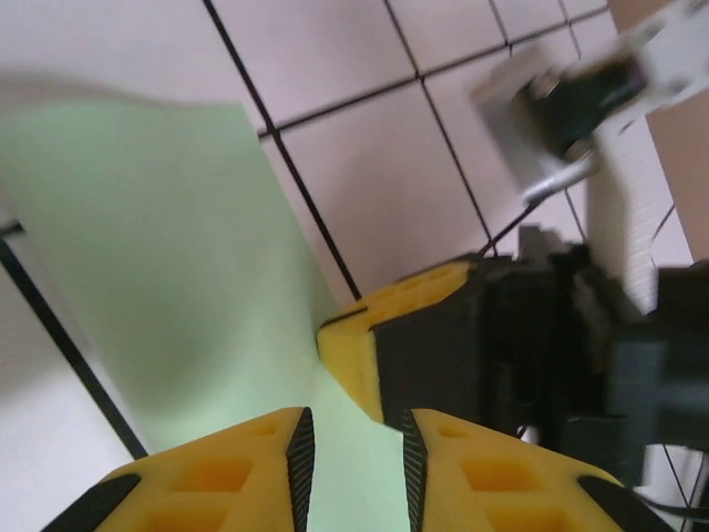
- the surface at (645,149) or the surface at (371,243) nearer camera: The surface at (371,243)
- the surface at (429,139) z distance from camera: 9.1 inches
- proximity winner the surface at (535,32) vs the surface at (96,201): The surface at (96,201)
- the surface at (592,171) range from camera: 4.5 inches
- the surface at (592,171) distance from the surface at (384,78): 5.2 inches
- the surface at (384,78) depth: 8.6 inches
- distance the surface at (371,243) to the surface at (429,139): 2.9 inches
